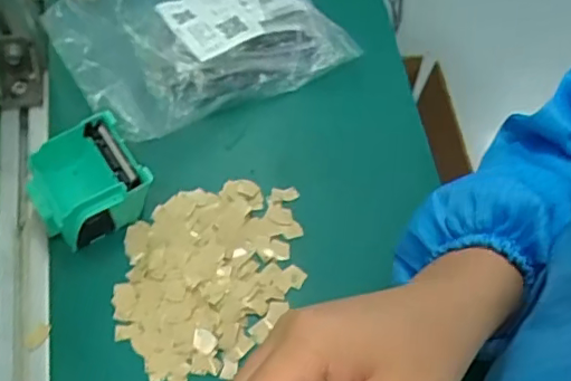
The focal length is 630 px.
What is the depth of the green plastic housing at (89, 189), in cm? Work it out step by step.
Edge pixels: (47, 232), (152, 174)
Physical size ≈ 8.7 cm
Size in pixels = sqrt((152 - 47)^2 + (232 - 174)^2) = 120 px
Depth = focal length * physical size / size in pixels = 630 * 8.7 / 120 = 45.7 cm
